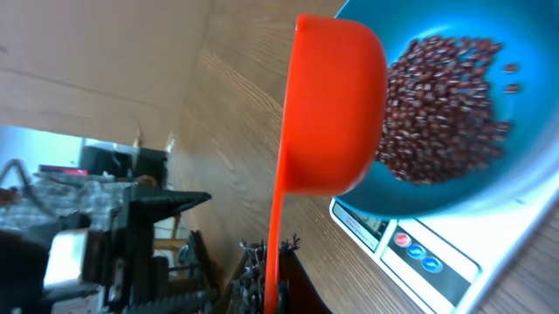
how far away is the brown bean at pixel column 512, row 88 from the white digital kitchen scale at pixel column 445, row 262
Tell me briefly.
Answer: ~5.0 inches
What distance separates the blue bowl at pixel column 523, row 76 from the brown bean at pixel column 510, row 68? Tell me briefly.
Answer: I'd say 0.4 inches.
